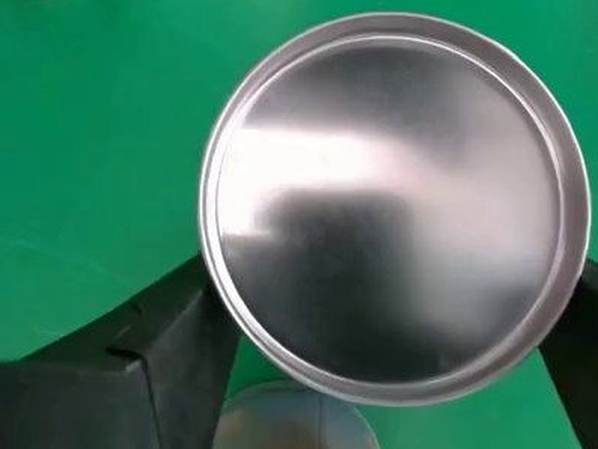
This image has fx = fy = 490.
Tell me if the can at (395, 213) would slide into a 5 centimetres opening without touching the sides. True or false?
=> False
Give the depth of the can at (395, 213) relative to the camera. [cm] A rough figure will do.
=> 8
